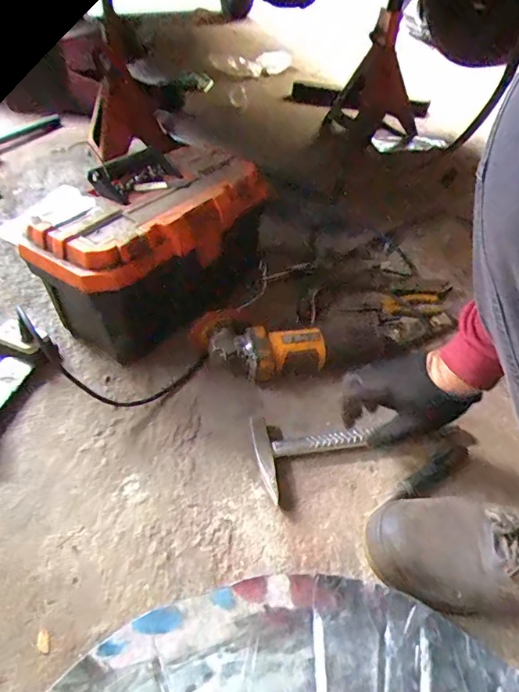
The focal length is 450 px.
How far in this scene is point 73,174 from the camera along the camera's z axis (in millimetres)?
1431

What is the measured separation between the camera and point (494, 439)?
0.593 m

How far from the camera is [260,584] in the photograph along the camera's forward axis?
16.57 inches

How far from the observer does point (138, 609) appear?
17.90 inches

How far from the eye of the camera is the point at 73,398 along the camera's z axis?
2.122 feet

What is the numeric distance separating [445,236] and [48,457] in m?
0.916

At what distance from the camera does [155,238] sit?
0.603 m

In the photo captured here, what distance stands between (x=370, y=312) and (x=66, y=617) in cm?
61.0

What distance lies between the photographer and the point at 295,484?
55.2cm

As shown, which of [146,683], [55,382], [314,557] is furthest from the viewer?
[55,382]

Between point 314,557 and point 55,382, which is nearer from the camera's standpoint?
point 314,557

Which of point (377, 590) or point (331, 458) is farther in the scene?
point (331, 458)

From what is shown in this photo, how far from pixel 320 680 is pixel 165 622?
143 millimetres

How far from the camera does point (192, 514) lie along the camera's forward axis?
52.5 centimetres

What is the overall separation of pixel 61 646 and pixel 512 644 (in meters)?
0.437

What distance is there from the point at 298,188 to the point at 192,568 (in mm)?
871

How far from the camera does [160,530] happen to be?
51.0cm

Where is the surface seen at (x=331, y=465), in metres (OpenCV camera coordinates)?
(0.092, 0.154, 0.575)

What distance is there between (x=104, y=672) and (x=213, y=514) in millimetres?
186

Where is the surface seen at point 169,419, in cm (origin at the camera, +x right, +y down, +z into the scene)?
(-12.6, 10.3, 62.3)

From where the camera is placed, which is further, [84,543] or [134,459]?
[134,459]

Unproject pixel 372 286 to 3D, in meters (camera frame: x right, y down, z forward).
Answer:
(0.213, -0.113, 0.841)

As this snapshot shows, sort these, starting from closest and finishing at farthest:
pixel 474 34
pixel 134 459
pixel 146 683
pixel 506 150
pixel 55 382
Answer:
pixel 506 150 → pixel 146 683 → pixel 134 459 → pixel 55 382 → pixel 474 34
